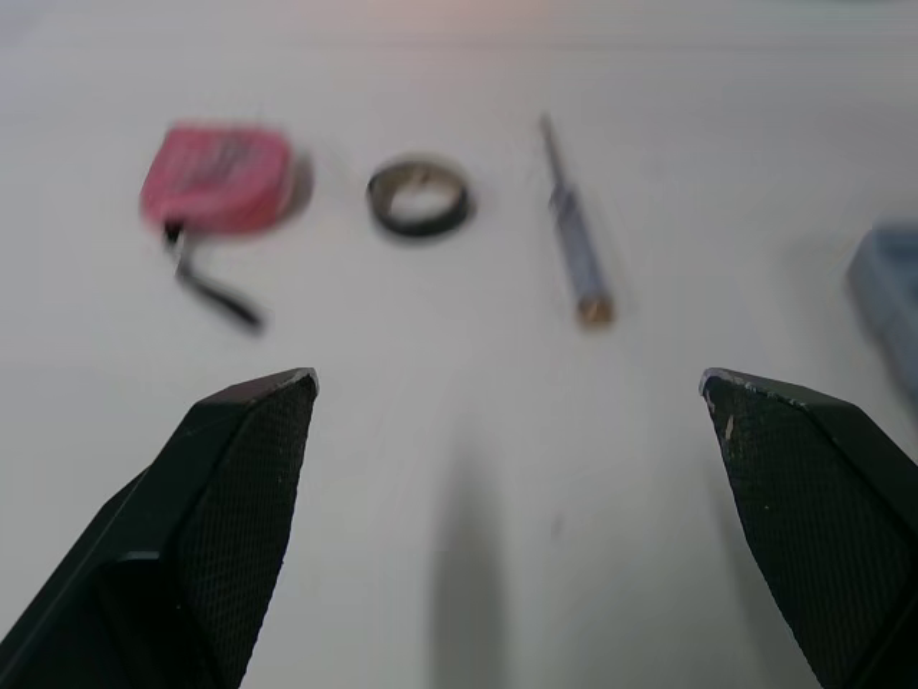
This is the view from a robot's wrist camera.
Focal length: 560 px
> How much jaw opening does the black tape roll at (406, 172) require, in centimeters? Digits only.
4
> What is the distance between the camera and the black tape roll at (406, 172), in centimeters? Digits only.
25
